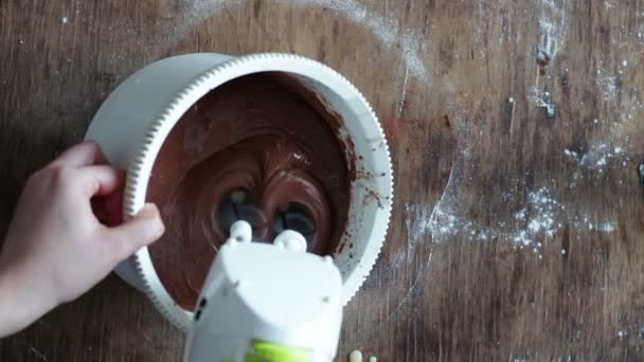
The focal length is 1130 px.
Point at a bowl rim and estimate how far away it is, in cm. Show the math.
Position in the image: (174, 116)
Edge pixels: (131, 258), (352, 85)
Apparent size = √((352 - 131)² + (258 - 85)²) = 281 px
Real size ≈ 20.8 cm
Distance from the camera = focal length · real size / apparent size = 1130 · 20.8 / 281 = 83.6 cm
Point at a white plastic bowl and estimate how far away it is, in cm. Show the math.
Position in the image: (188, 85)
Edge pixels: (94, 119), (391, 184)
Apparent size = √((391 - 94)² + (184 - 119)²) = 304 px
Real size ≈ 24.2 cm
Distance from the camera = focal length · real size / apparent size = 1130 · 24.2 / 304 = 90.0 cm
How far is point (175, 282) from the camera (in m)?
0.92
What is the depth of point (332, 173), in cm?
96.5
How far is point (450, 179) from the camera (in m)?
1.04
